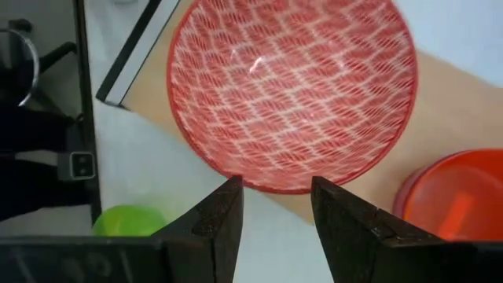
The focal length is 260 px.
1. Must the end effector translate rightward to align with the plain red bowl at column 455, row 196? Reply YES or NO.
YES.
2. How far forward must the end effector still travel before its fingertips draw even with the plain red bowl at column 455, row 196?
Approx. 9.3 cm.
